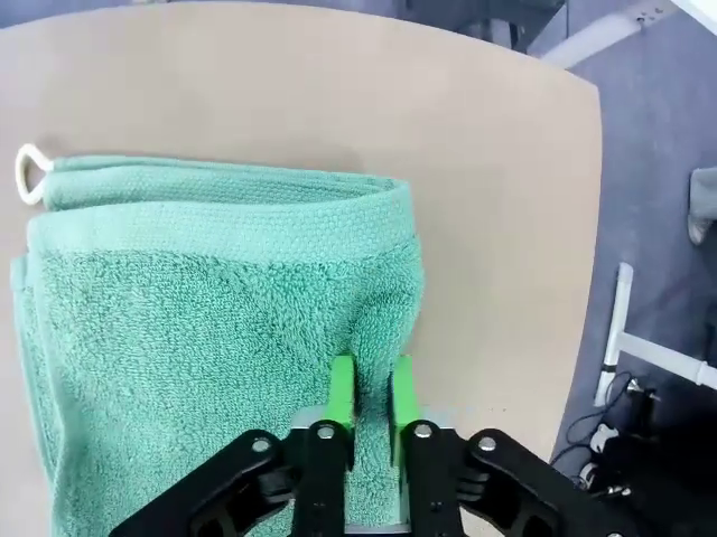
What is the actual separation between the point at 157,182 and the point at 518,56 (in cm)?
18.3

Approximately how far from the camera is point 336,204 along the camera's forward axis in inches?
4.98

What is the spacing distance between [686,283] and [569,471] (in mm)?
888

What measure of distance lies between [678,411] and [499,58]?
6.086 feet

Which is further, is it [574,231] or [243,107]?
[574,231]

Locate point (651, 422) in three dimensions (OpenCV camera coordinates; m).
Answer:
(1.094, 0.551, 1.171)

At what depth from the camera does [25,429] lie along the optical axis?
0.158 meters

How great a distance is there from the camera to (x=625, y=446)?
1110 millimetres

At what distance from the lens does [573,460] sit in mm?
1274

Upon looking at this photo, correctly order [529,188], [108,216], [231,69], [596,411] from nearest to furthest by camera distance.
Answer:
[108,216] < [231,69] < [529,188] < [596,411]

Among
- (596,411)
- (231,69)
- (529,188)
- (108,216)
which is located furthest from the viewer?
(596,411)

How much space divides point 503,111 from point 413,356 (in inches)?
4.87

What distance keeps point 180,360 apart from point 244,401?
0.029 meters

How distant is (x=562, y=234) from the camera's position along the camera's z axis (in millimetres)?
185

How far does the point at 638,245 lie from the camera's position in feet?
3.967

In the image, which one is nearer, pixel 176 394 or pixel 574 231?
pixel 176 394

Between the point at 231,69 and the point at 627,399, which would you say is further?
the point at 627,399

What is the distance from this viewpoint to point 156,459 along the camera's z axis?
144 mm

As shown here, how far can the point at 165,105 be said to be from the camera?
0.511 ft

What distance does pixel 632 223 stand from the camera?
1197 mm

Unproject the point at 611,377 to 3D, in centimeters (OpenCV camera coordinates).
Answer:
(88.7, 36.0, 121.2)

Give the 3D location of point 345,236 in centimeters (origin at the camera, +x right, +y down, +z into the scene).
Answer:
(-0.5, -1.2, 12.8)

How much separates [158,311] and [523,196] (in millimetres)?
167
